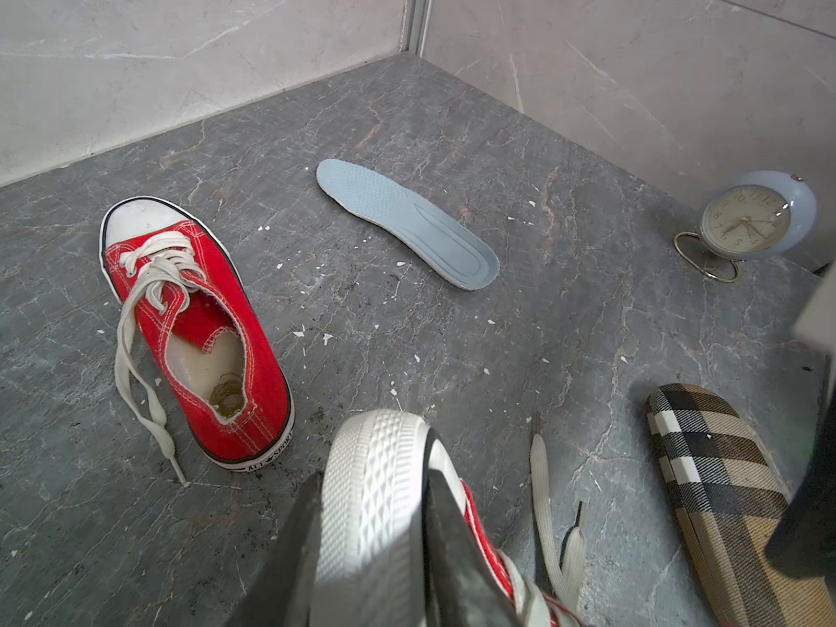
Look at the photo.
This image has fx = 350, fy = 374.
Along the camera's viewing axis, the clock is 37 cm out.
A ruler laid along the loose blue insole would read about 24 cm.
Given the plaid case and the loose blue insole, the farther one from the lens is the loose blue insole.
